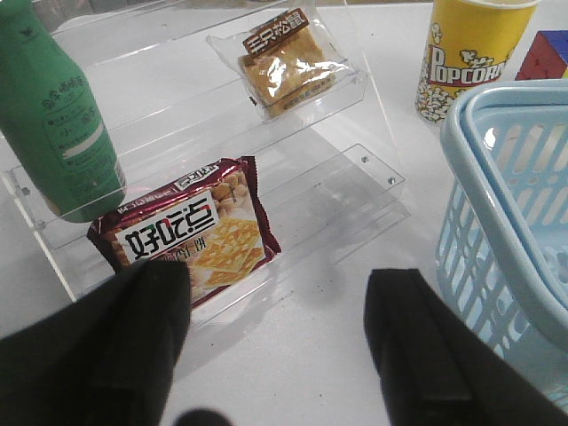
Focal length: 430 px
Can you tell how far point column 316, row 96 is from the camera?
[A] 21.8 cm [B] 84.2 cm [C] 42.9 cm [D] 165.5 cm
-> C
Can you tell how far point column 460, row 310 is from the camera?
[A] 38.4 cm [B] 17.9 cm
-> A
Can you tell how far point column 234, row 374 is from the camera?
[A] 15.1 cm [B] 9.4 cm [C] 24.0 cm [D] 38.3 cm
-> D
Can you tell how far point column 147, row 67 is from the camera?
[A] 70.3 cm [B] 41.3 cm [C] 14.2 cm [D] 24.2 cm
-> A
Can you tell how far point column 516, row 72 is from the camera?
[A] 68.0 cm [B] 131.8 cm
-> A
